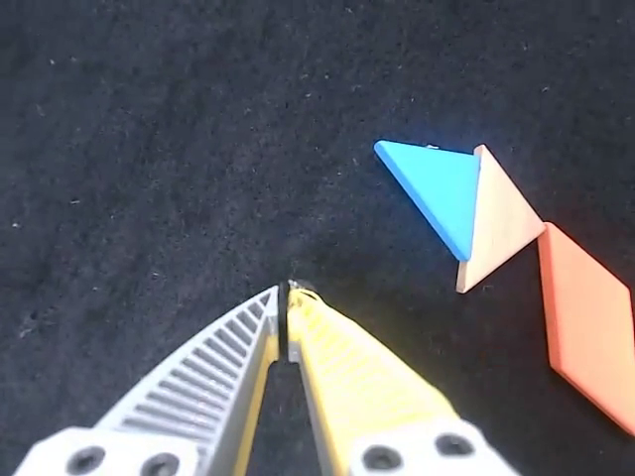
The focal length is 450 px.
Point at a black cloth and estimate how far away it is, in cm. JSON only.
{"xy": [190, 166], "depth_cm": 15.3}
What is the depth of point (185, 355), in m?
0.098
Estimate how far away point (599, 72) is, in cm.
16.2
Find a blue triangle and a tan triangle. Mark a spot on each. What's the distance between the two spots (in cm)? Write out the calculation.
Blue triangle: pixel (440, 178), depth ≈ 14.8 cm
Tan triangle: pixel (508, 223), depth ≈ 14.8 cm
Gap in the image plane ≈ 2.7 cm
Depth gap = 14.8 - 14.8 = 0.0 cm
Total distance = √(gap in the image plane² + depth gap²) = √(2.7² + 0.0²) = 2.7 cm
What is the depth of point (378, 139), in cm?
15.6
